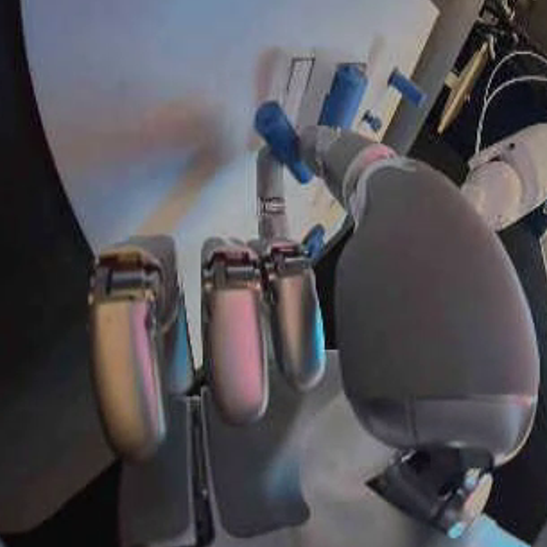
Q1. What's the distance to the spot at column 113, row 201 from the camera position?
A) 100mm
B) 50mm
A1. A

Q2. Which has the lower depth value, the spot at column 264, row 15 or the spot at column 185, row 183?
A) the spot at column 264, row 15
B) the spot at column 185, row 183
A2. A

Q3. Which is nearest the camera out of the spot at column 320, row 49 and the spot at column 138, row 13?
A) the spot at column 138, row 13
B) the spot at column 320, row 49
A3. A

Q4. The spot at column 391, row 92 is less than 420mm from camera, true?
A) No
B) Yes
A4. B

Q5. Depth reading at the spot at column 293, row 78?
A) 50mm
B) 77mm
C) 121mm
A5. C

